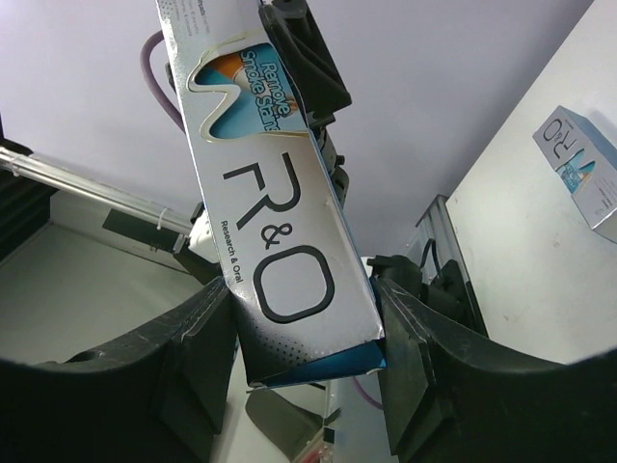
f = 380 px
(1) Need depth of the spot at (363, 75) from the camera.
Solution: 66.7 centimeters
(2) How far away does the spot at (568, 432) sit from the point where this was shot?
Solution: 4.2 centimeters
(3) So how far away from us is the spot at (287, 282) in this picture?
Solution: 12.6 centimeters
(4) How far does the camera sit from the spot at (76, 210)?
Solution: 247.2 centimeters
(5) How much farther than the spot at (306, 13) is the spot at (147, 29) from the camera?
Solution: 41.3 centimeters
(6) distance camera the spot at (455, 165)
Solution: 74.3 centimeters
